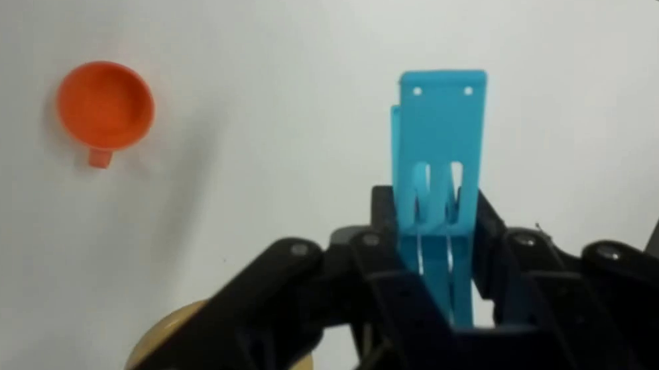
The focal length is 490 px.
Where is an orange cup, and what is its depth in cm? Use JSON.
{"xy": [105, 98], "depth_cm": 33.2}
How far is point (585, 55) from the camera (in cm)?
42.8
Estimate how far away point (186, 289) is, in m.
0.409
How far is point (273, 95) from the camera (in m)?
0.376
